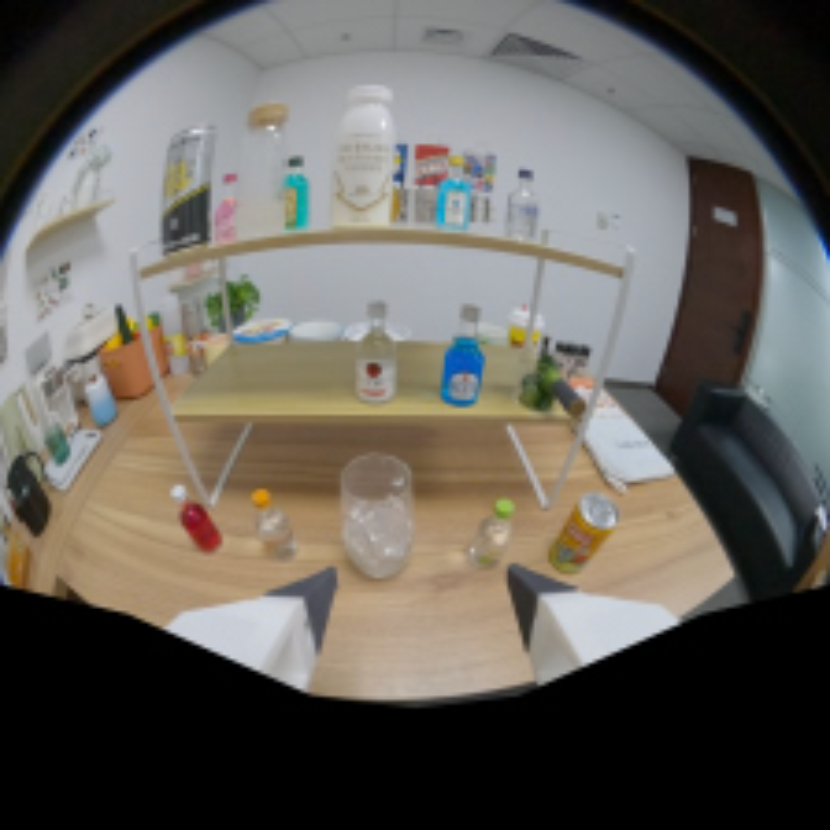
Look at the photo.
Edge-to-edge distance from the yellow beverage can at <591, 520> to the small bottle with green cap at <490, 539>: 2.4 inches
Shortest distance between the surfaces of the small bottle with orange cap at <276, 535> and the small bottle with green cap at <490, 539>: 7.7 inches
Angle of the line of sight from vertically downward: 56 deg
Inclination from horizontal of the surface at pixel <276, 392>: 1 deg
